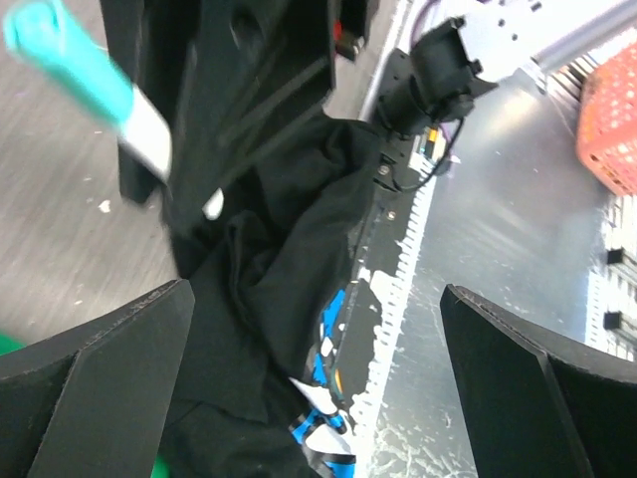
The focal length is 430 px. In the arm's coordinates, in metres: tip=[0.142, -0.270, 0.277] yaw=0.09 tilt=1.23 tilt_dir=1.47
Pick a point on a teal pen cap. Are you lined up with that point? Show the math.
Teal pen cap: pixel (47, 39)
Going straight down, the gripper lands at: (178, 343)
Gap right in the picture: about -0.081 m
Gap up in the picture: about 0.027 m
Picture right, in the arm's axes = (cos(yaw), sin(yaw)) = (cos(0.09), sin(0.09)) = (0.996, 0.090)
Picture up, in the arm's axes = (-sin(yaw), cos(yaw)) = (-0.090, 0.996)
Move = gap right * picture right + gap up * picture up = -0.081 * (0.996, 0.090) + 0.027 * (-0.090, 0.996) = (-0.083, 0.020) m
Target = tip + move = (0.142, -0.270) + (-0.083, 0.020) = (0.059, -0.250) m
Length of the move = sqrt((-0.083)^2 + 0.020^2) = 0.085 m
Lined up (within 0.02 m)? 0.085 >= 0.02, so no
